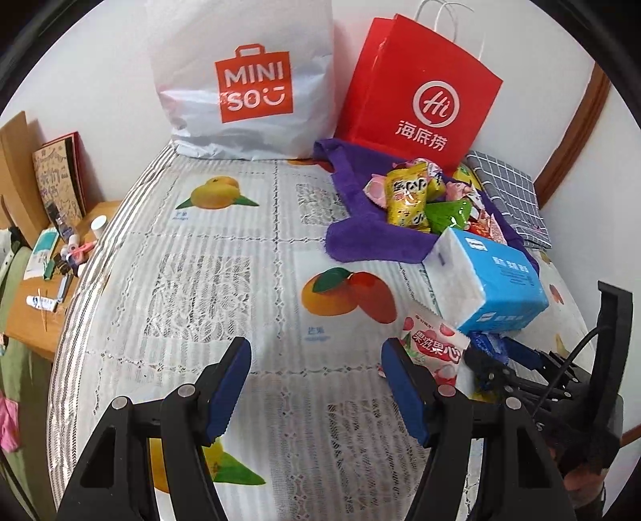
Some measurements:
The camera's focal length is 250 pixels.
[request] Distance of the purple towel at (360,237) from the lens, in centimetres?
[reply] Roughly 21.1 cm.
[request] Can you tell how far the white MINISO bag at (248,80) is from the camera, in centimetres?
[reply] Roughly 21.5 cm.
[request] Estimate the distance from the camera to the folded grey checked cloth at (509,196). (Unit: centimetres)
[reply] Roughly 43.8 cm.
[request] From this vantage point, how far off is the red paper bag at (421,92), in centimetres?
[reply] Roughly 26.4 cm.
